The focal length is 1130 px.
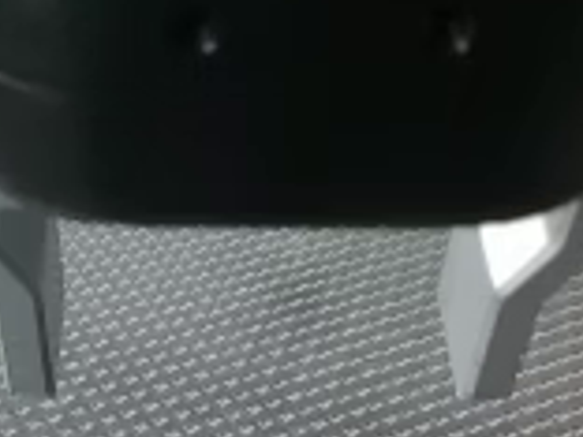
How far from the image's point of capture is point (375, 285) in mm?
813

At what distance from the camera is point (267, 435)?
0.664 metres

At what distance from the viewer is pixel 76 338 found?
2.366 feet

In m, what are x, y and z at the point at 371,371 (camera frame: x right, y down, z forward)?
(0.051, 0.098, 0.728)

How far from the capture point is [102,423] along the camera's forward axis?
65.5cm

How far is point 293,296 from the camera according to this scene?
0.789 meters

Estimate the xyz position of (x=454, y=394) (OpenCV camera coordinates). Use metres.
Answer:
(0.101, 0.110, 0.717)

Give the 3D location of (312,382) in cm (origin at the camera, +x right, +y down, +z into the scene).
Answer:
(1.3, 10.3, 71.1)

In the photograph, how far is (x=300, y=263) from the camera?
2.715ft

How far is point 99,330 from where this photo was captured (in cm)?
73.2

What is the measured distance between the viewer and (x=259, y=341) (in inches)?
29.21

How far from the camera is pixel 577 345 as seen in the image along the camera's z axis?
77.8 cm
